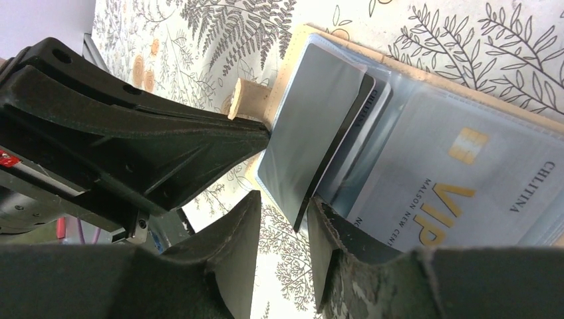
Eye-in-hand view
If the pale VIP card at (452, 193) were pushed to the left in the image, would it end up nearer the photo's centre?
yes

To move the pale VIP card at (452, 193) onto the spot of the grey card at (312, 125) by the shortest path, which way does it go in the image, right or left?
left

